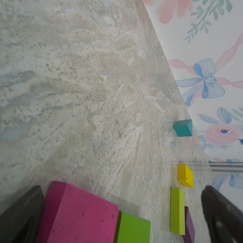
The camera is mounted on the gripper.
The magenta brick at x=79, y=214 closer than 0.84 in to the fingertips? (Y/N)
N.
